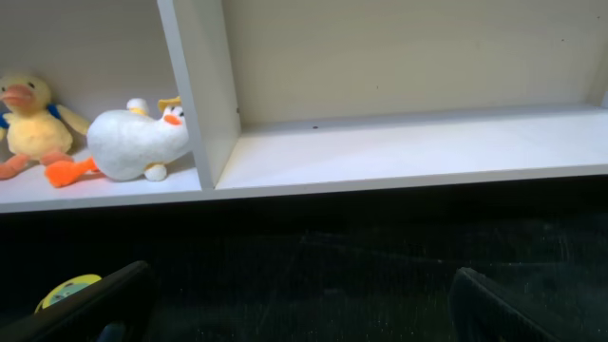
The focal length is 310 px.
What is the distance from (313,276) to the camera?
0.32m

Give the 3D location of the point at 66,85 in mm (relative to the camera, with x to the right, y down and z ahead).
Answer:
(-335, -127, 439)

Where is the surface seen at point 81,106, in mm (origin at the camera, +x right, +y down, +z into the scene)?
(-325, -99, 454)

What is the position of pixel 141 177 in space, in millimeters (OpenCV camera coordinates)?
(-181, 3, 348)

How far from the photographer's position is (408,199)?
1.414 feet

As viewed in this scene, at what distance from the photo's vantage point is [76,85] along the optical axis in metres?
0.44

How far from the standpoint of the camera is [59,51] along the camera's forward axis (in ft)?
1.38

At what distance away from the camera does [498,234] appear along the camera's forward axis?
1.163 ft

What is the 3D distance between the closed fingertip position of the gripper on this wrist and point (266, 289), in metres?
0.23

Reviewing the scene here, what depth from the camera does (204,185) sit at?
0.31 m

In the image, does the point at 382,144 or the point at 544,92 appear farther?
the point at 544,92

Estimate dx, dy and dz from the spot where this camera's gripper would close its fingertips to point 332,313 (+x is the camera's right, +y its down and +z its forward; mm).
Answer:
(26, 96, 180)

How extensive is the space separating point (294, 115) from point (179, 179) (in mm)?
212

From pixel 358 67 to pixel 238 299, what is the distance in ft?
1.13

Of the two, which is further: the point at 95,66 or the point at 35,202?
the point at 95,66

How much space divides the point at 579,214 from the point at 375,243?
0.26 m

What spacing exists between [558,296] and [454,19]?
35.5 cm

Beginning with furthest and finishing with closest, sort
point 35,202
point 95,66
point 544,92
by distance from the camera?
point 544,92, point 95,66, point 35,202

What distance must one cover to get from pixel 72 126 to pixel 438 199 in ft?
1.73

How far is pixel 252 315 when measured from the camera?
286 millimetres

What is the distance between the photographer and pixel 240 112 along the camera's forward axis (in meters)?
0.48

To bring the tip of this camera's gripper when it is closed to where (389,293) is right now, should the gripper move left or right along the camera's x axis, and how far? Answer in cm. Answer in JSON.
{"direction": "right", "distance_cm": 8.2}

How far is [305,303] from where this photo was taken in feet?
0.96

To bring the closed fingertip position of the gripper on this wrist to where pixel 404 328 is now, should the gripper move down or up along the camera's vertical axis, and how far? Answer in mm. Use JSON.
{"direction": "down", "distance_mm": 100}

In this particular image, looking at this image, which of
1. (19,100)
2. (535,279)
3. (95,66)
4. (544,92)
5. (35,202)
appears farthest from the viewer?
(544,92)

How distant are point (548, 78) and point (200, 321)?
568 millimetres
